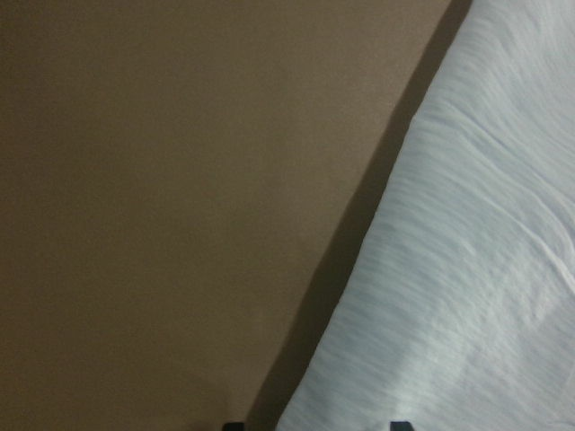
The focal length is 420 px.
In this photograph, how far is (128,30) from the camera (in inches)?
5.61

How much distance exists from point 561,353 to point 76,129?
25.5 centimetres

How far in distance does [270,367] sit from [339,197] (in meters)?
0.073

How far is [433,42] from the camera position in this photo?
0.635ft

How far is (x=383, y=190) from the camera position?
0.598ft

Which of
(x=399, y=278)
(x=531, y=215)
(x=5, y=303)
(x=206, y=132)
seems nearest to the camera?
(x=5, y=303)

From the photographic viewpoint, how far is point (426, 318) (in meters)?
0.187

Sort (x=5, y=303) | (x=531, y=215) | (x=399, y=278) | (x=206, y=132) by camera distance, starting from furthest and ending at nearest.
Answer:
1. (x=531, y=215)
2. (x=399, y=278)
3. (x=206, y=132)
4. (x=5, y=303)

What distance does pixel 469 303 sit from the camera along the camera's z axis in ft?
0.649

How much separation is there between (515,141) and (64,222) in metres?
0.207

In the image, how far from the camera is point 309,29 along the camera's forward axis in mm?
169

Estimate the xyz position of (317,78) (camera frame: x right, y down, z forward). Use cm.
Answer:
(1.2, -5.7, 17.0)

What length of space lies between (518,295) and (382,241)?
0.089m

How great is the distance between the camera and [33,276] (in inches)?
5.16

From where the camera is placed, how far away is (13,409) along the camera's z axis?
0.422 ft

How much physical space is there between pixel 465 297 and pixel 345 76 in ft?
0.380

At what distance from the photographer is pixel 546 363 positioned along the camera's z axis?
220 mm

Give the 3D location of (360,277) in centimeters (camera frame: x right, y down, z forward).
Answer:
(3.0, 2.5, 17.5)

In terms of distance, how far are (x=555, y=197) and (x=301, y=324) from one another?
0.520ft

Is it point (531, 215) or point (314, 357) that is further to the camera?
point (531, 215)

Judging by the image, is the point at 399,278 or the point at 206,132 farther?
the point at 399,278

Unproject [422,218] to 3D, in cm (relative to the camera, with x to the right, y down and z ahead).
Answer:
(6.0, 0.0, 18.7)

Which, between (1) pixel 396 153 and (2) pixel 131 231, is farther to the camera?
(1) pixel 396 153
